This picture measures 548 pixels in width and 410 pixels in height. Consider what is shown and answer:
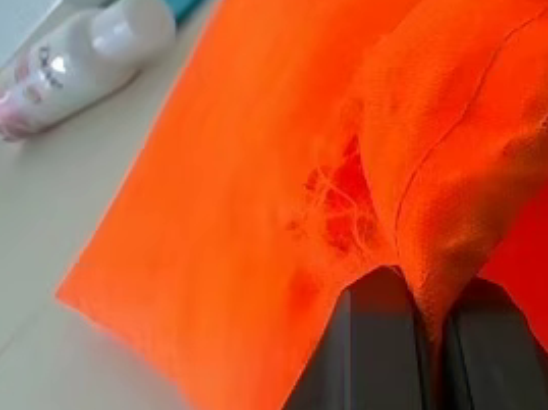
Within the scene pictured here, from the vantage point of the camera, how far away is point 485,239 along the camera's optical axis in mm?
85

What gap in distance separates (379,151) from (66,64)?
333 millimetres

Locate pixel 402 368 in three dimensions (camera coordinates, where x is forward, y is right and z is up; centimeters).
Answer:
(7.1, 1.2, -1.5)

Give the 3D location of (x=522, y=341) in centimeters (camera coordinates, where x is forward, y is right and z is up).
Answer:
(7.4, 2.3, -1.3)

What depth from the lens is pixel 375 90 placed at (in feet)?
0.379

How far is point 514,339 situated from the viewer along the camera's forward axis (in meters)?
0.074

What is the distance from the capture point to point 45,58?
0.422m

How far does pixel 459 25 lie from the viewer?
11.1 cm

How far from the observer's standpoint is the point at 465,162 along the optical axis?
9.0 centimetres

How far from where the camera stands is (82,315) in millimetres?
281

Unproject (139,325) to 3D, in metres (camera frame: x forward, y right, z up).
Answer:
(0.218, -0.035, -0.032)

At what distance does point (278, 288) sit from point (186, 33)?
273mm

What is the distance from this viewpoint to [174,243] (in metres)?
0.212

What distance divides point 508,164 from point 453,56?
0.025 meters

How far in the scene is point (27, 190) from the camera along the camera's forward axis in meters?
0.429

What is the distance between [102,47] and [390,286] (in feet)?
1.109
